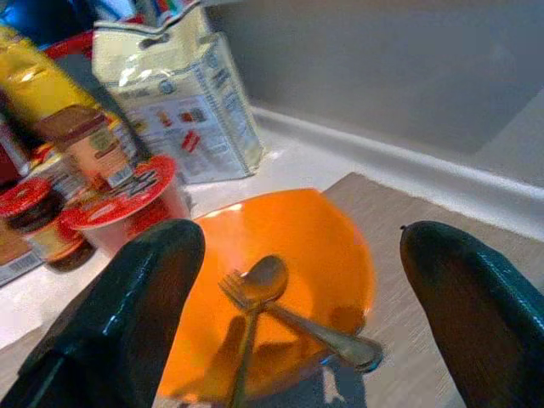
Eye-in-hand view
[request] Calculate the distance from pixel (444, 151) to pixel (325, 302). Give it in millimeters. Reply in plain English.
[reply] Somewhere around 200 mm.
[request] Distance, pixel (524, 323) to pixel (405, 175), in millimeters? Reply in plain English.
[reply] I'd say 350 mm.
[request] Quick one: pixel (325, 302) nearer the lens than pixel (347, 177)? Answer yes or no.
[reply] Yes.
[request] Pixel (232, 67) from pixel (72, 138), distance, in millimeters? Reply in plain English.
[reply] That's roughly 207 mm.
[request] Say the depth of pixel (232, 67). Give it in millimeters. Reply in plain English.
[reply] About 439 mm.
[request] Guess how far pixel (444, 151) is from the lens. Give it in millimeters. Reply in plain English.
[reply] Roughly 350 mm from the viewpoint.
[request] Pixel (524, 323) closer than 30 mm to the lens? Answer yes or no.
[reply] No.
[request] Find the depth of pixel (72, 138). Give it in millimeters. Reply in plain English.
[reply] Its depth is about 345 mm.
